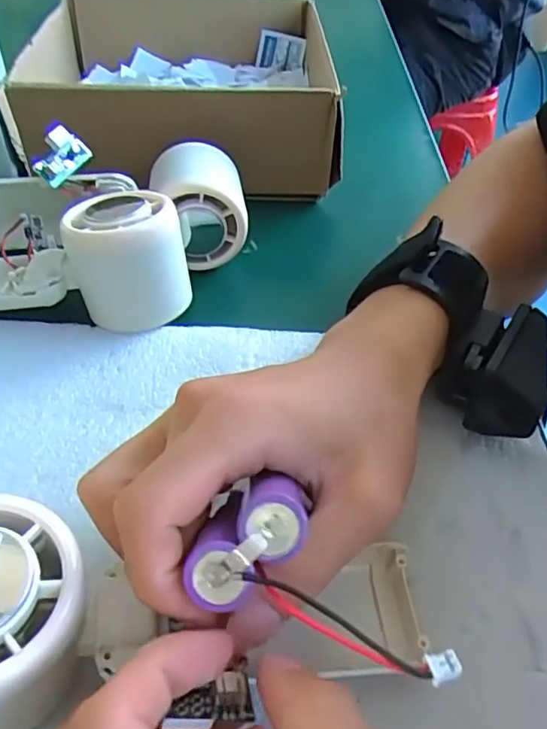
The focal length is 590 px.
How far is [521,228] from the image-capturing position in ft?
0.98

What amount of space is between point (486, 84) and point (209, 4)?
999 mm

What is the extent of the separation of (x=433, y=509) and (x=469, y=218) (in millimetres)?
151

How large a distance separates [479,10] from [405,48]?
17.5cm

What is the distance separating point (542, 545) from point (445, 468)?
1.87 inches

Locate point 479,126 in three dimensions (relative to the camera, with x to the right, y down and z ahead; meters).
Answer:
(0.488, -0.565, 1.403)

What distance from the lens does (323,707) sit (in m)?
0.13

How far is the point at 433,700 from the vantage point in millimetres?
189

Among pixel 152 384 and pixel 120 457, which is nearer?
pixel 120 457

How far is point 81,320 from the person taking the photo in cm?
30.4

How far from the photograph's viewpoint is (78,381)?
0.27 meters

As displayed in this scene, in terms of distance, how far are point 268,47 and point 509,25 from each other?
91.5 centimetres

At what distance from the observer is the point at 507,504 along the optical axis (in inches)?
9.46

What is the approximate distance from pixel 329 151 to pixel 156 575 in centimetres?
31.3

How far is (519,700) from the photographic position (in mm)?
191

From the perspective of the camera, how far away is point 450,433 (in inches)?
10.62

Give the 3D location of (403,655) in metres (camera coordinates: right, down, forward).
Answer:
(0.044, 0.099, 0.200)

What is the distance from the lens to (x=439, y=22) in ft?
3.92

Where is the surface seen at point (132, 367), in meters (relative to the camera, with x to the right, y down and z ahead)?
(-0.067, 0.001, 0.281)

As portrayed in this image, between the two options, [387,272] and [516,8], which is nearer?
[387,272]

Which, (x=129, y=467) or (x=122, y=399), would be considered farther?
(x=122, y=399)

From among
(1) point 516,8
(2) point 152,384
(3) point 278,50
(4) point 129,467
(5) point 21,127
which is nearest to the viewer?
(4) point 129,467

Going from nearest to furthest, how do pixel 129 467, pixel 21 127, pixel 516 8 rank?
pixel 129 467 → pixel 21 127 → pixel 516 8
